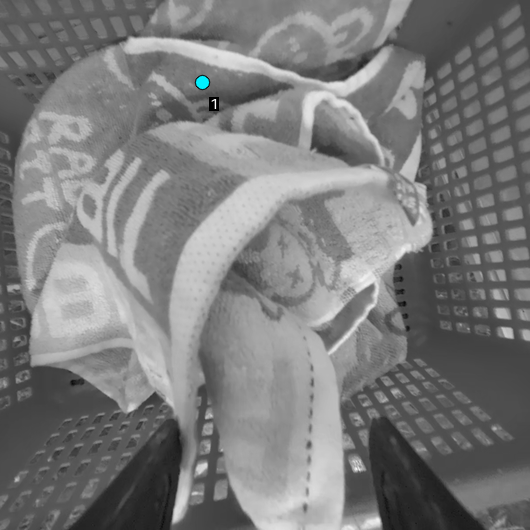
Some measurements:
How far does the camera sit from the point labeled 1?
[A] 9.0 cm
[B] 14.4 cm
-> B
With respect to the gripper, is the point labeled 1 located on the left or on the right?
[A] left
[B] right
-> A
